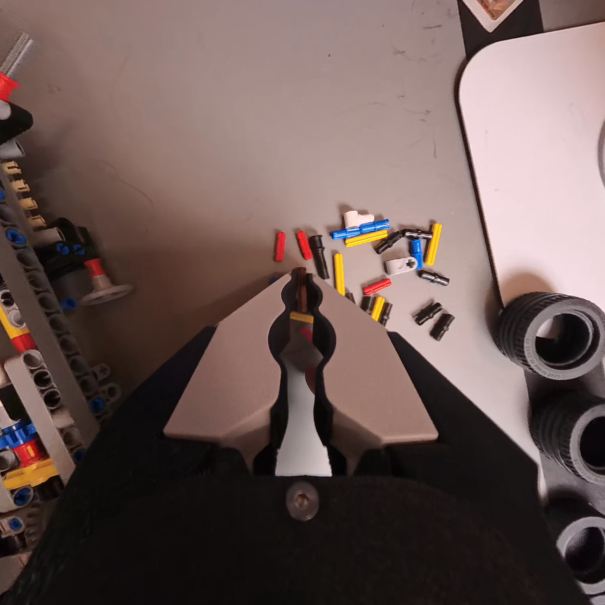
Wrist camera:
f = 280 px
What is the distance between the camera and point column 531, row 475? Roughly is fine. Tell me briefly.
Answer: Approximately 0.16 m.
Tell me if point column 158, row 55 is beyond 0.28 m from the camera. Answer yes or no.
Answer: no
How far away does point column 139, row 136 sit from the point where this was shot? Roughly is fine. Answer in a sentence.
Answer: Point column 139, row 136 sits about 0.15 m away.
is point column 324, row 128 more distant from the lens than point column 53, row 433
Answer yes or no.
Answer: yes
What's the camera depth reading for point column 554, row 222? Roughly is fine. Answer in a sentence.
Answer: The depth is 0.16 m.
